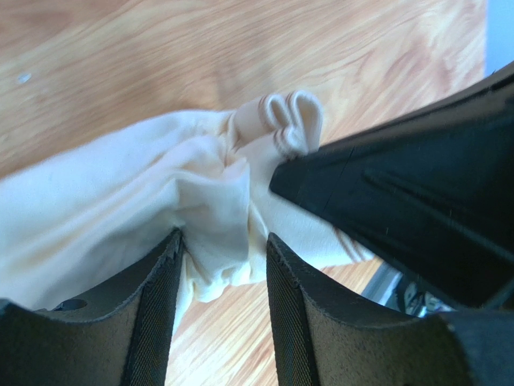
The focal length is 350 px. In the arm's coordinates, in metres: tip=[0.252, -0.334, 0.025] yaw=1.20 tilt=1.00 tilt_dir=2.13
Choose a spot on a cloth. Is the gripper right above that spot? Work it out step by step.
Cloth: pixel (51, 229)
Where the gripper would land: (222, 240)
Gap right in the image ≈ -0.065 m
Gap up in the image ≈ 0.012 m
Image right, in the arm's axes = (cos(yaw), sin(yaw)) = (cos(1.20), sin(1.20)) = (0.362, 0.932)
Image up, in the arm's axes = (-sin(yaw), cos(yaw)) = (-0.932, 0.362)
Move = gap right · image right + gap up · image up = -0.065 · (0.362, 0.932) + 0.012 · (-0.932, 0.362) = (-0.035, -0.056) m
Goal = tip + move = (0.252, -0.334) + (-0.035, -0.056) = (0.217, -0.390) m
Distance to move = √((-0.035)² + (-0.056)²) = 0.066 m
Lined up (within 0.02 m)? 0.066 ≥ 0.02, so no
